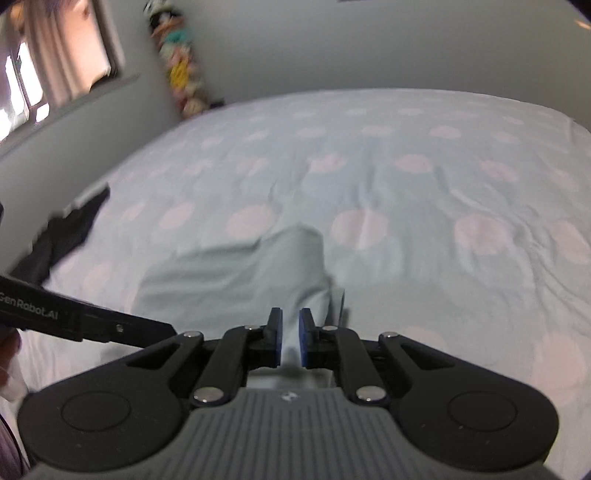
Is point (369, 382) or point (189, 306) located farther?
point (189, 306)

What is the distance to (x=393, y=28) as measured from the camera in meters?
1.220

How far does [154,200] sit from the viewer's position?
20.36 inches

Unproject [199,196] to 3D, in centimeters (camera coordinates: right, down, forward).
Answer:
(-16.6, -9.5, 48.0)

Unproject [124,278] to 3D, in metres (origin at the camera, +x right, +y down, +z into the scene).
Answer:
(-0.242, 0.043, 0.350)

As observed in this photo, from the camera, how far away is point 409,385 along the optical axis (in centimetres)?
5.9

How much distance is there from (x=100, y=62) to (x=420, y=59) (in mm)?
2349

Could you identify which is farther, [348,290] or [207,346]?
[348,290]

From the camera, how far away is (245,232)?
365mm

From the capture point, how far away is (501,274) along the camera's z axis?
0.226 metres

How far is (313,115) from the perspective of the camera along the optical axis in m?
0.730

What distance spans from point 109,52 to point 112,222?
1958mm

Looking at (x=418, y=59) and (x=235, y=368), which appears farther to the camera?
(x=418, y=59)

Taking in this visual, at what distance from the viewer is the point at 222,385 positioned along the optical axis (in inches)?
2.36

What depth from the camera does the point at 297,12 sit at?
133.0cm

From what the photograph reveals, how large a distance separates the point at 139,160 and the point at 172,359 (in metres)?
0.981

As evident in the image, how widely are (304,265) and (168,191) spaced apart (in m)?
0.438
